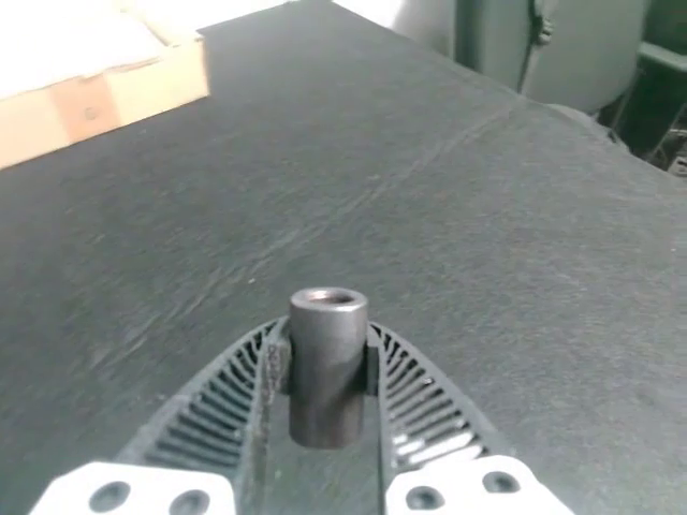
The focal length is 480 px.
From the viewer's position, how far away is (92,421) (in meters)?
0.240

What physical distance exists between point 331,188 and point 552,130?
216mm

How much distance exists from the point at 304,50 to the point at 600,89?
0.635m

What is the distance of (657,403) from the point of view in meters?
0.268

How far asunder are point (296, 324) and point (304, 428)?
1.08 inches

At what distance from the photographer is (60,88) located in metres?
0.349

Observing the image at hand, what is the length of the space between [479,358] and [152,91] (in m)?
0.332

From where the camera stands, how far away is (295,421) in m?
0.125

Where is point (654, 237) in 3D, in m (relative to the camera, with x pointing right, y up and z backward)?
(0.217, 0.015, -0.354)

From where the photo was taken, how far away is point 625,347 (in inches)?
11.44

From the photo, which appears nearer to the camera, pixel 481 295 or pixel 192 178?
pixel 481 295

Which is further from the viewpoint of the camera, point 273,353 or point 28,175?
point 28,175

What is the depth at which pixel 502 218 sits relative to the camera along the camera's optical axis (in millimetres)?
357

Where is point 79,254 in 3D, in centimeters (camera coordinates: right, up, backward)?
(-17.5, 0.2, -30.8)

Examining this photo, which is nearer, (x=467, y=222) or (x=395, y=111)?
(x=467, y=222)

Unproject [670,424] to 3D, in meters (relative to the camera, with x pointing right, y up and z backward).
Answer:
(0.169, -0.090, -0.261)

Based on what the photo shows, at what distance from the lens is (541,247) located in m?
0.340

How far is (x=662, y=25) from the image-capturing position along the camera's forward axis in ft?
2.985

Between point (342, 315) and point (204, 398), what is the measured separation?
0.116 ft

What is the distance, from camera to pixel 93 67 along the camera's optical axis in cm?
36.7

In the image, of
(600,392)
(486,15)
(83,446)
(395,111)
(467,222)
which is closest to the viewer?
(83,446)

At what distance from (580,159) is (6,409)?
0.430m

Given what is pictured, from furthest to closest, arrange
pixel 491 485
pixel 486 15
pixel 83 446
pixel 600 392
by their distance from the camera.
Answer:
pixel 486 15, pixel 600 392, pixel 83 446, pixel 491 485
